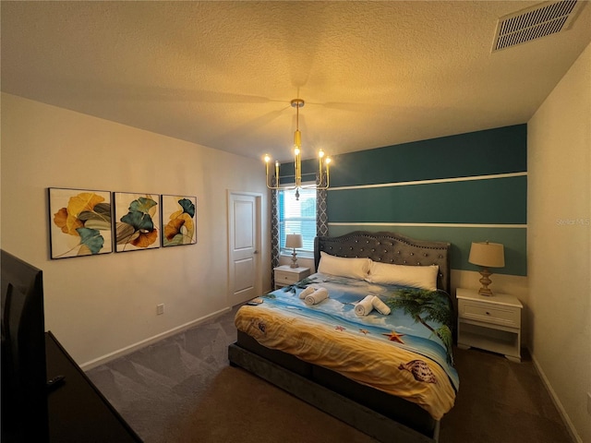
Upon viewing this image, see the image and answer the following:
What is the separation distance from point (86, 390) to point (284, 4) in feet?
6.86

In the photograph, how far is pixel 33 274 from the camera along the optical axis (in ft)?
2.20

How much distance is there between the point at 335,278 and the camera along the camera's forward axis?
3387 millimetres

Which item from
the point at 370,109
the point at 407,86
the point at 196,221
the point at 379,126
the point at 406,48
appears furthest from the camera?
the point at 196,221

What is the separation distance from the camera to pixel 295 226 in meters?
4.64

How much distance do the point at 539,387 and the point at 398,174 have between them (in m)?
2.66

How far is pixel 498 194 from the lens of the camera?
290 cm

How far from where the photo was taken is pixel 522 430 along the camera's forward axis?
1730 mm

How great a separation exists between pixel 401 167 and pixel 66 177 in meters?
3.96

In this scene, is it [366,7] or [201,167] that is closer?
[366,7]

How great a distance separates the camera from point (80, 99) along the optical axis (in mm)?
2113

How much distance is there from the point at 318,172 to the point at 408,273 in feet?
7.07

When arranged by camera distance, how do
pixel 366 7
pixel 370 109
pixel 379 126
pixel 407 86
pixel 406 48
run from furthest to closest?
pixel 379 126 > pixel 370 109 > pixel 407 86 > pixel 406 48 > pixel 366 7

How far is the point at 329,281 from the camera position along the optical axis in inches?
126

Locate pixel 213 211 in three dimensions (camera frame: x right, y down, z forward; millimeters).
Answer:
(-1258, -149, 3674)

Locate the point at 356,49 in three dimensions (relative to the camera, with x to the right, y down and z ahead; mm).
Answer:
(387, -1085, 1504)

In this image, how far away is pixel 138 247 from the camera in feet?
9.25

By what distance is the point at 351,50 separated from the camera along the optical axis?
151 centimetres

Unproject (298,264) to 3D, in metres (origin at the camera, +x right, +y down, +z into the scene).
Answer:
(0.06, 0.80, 4.42)

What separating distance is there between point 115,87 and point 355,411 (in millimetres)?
3106

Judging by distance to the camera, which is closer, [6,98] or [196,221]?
[6,98]

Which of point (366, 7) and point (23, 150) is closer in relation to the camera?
point (366, 7)

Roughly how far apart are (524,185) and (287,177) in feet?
11.1
